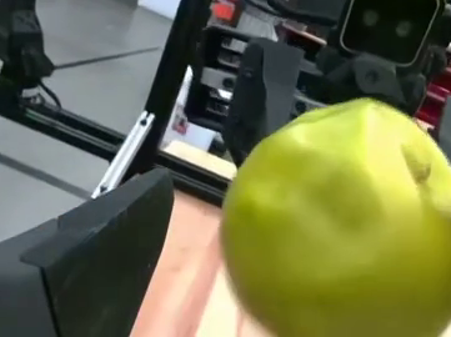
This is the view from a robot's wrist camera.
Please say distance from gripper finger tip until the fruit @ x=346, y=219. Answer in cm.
1.7
